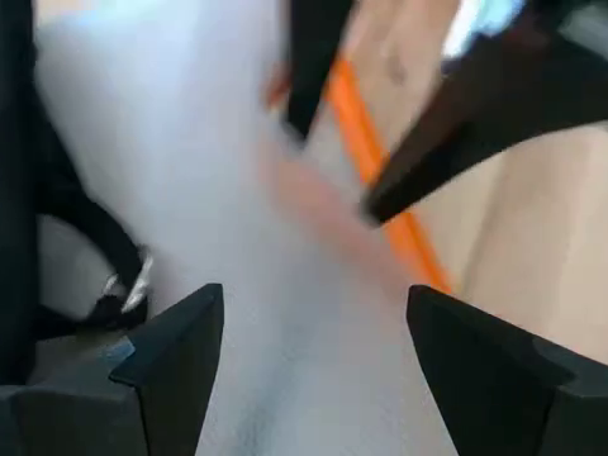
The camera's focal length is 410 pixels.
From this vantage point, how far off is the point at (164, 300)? About 0.182 m
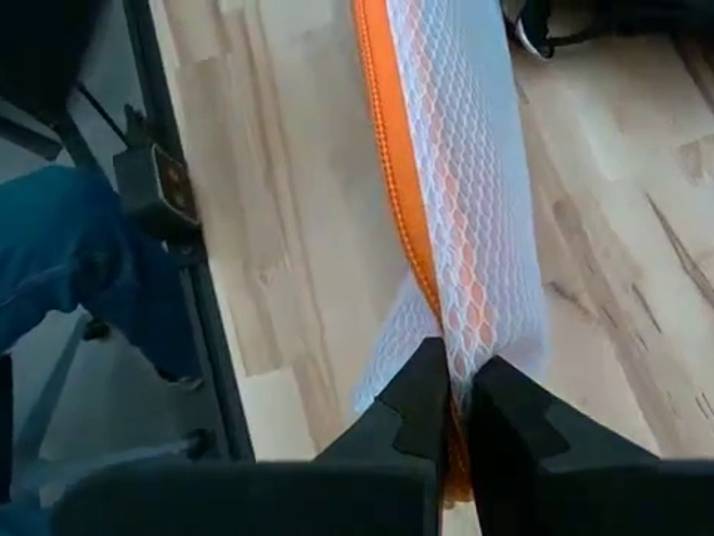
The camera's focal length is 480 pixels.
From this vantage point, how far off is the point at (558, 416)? About 0.066 m
